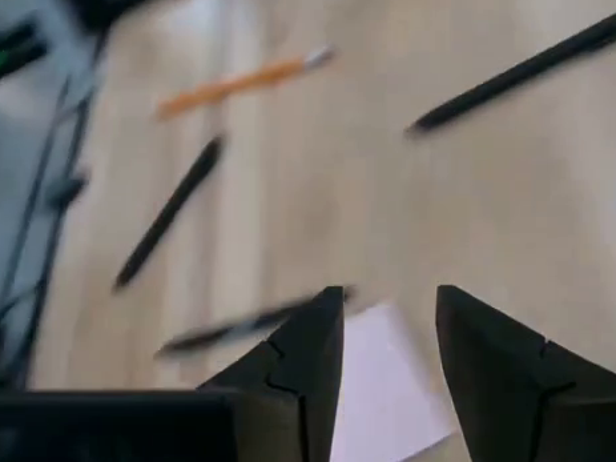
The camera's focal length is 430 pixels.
> Please tell me the depth of the surface at <579, 376> as seen from the camera. Give it in inches. Leave out the unit.
2.3
> Work out how far the surface at <367, 29> is from the camera's viewpoint. Give it in inches. Leave out the unit.
12.7
> Compare the surface at <237, 149> with the surface at <495, 252>: which one is closer to the camera?
surface at <495, 252>
> how far is the surface at <237, 149> from the surface at <500, 240> in real life
Give it in inches. Leave out the unit.
8.3
> Tell which is farther away: the surface at <500, 240> or the surface at <147, 93>.
surface at <147, 93>
